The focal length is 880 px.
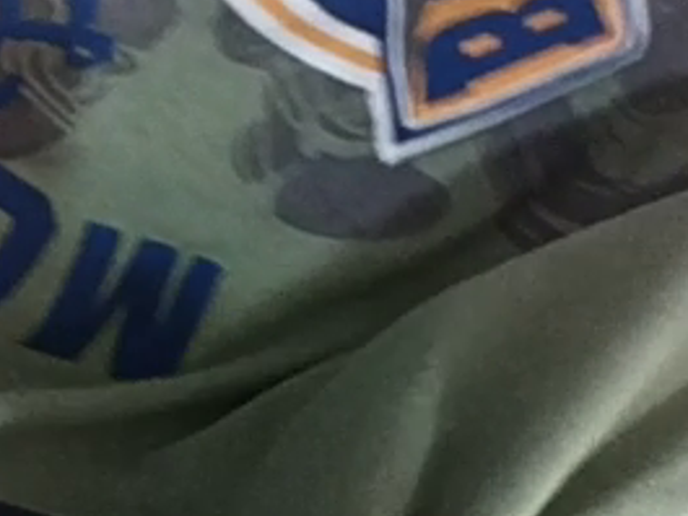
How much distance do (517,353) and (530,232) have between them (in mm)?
46

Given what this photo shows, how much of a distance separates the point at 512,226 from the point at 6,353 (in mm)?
102

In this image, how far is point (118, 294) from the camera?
0.144 m

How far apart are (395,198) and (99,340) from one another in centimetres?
6.0

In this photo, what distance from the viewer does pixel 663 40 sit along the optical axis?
18.2 cm

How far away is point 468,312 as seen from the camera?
147 millimetres

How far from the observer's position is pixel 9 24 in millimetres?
118

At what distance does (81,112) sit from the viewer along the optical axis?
13.0 centimetres

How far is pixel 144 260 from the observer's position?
144 mm

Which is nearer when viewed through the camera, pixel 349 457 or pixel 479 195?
pixel 349 457

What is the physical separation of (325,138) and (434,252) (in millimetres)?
34

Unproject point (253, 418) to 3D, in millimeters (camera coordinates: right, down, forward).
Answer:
(-16, 28, 151)

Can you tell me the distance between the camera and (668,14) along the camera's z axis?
0.589 ft

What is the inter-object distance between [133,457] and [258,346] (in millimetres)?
30

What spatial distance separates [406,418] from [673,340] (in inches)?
1.99

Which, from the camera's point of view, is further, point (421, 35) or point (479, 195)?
point (479, 195)

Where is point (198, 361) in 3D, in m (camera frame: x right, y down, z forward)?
(-0.026, 0.018, 0.155)

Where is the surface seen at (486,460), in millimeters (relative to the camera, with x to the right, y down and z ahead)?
(23, 32, 136)

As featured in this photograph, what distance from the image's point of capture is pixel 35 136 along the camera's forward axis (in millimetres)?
127

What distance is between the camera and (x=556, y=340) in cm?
14.3
